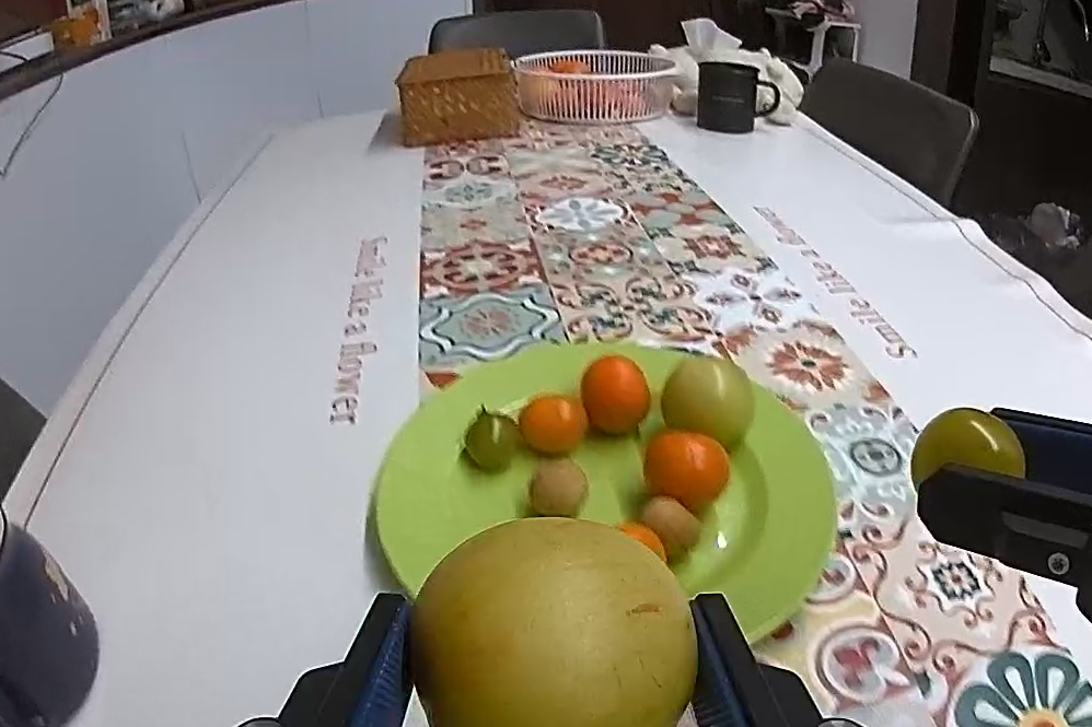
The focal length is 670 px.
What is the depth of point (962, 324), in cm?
45.8
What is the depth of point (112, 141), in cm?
120.3
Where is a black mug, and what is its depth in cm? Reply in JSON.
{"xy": [729, 86], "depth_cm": 81.0}
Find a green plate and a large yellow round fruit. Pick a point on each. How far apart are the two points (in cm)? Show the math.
Green plate: at (765, 546), depth: about 28.9 cm
Large yellow round fruit: at (553, 640), depth: about 9.5 cm
Offset in the image plane: about 9.9 cm
Depth offset = 28.9 - 9.5 = 19.4 cm
Total distance = sqrt(offset in the image plane^2 + depth offset^2) = sqrt(9.9^2 + 19.4^2) = 21.8 cm
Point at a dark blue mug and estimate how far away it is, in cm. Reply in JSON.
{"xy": [6, 634], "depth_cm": 19.7}
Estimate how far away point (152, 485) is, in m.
0.353
